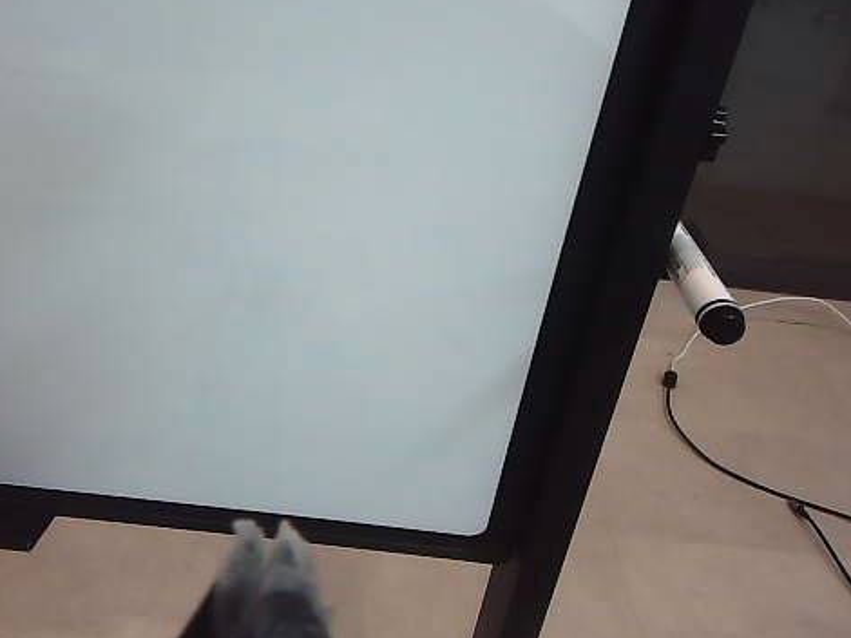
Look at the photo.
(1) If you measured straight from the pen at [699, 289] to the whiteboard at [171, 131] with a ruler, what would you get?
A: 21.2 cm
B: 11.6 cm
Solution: A: 21.2 cm
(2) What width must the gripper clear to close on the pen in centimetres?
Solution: 1.6 cm
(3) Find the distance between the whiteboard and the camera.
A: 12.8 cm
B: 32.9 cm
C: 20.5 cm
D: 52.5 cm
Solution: B: 32.9 cm
